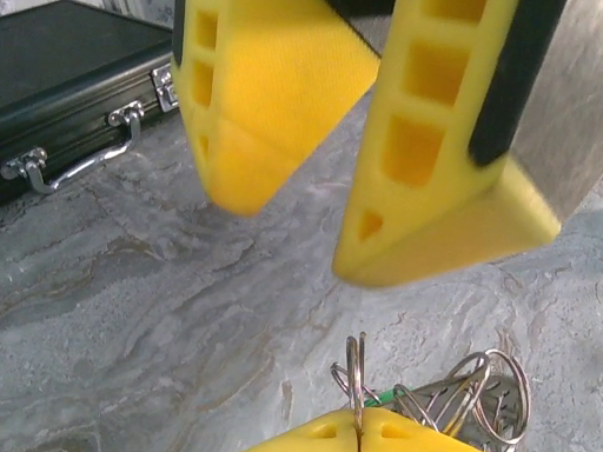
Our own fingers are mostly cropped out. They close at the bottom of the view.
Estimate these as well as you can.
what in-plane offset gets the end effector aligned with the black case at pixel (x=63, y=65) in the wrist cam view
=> Left by 0.25 meters and up by 0.06 meters
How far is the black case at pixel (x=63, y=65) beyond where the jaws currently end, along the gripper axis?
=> 0.35 meters
